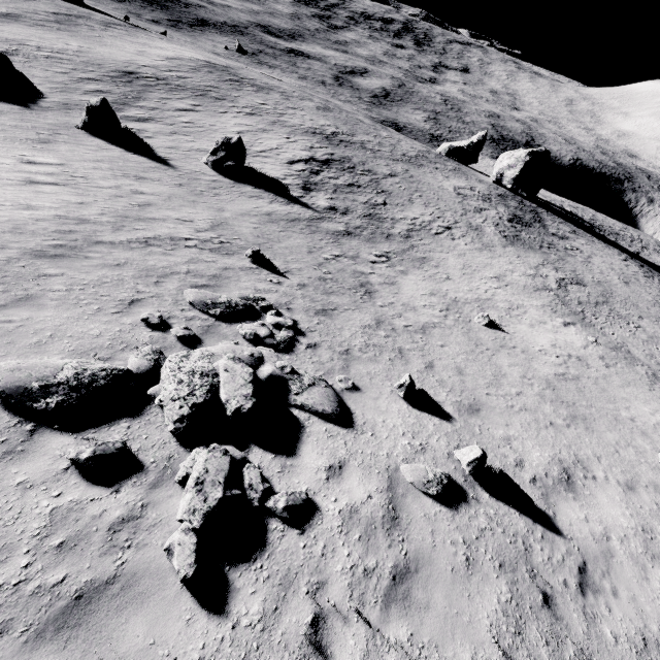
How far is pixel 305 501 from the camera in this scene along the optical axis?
5.54m

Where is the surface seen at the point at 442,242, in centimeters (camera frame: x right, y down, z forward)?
(839, -647, 2452)

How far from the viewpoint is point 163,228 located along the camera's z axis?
1374cm

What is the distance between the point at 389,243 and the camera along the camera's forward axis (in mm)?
21344

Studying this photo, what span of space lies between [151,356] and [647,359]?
2291 centimetres

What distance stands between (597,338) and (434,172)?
29175mm

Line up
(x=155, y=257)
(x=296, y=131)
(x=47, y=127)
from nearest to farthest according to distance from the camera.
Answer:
(x=155, y=257), (x=47, y=127), (x=296, y=131)

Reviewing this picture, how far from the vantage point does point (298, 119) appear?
38.9 meters

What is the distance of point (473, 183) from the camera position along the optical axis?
4247 centimetres

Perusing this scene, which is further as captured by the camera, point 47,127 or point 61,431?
point 47,127

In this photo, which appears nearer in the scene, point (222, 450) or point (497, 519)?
point (222, 450)

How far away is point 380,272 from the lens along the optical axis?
57.2 ft

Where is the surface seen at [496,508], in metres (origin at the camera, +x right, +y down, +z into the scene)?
(3.48, 3.74, 6.90)

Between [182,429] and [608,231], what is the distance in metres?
68.9

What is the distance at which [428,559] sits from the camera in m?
5.46

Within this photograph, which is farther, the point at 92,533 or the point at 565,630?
the point at 565,630

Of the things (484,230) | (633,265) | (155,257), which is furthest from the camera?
(633,265)

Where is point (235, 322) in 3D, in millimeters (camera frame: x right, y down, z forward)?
(-2772, -227, 9695)

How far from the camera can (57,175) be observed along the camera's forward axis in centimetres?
1516

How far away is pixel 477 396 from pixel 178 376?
28.5 ft

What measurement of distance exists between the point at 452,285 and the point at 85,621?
19016mm

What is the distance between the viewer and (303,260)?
618 inches

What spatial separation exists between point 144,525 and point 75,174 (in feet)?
58.9
